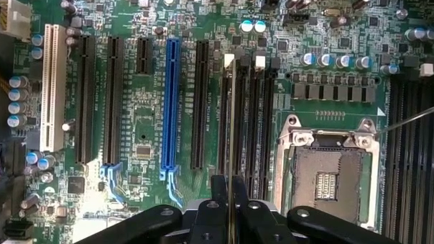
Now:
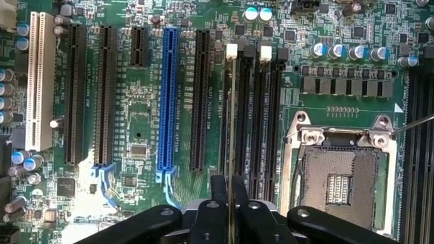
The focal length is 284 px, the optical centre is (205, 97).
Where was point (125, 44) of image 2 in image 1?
[131, 53]
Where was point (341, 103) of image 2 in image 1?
[329, 107]
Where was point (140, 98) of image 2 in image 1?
[145, 103]
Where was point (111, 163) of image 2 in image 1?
[118, 162]
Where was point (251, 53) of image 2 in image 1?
[247, 62]
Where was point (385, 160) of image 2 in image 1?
[369, 159]
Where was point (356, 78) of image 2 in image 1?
[343, 85]
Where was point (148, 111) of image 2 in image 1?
[152, 115]
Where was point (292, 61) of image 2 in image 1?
[284, 69]
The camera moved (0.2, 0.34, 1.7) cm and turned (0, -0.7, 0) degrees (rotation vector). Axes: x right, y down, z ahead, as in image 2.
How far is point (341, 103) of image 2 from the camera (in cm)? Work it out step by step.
In image 1: (329, 107)
Lens distortion: small
Corrected for the turn = (329, 107) rotated by (0, 0.7, 0) degrees = (333, 107)
Parallax in x = 333 - 341 = -8 px, too small to triangulate
Depth ≈ 18.8 cm
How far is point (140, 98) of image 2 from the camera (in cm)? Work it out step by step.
In image 1: (145, 103)
Lens distortion: small
Corrected for the turn = (145, 103) rotated by (0, 0.7, 0) degrees = (149, 103)
Parallax in x = 149 - 140 = 9 px, too small to triangulate
Depth ≈ 18.9 cm
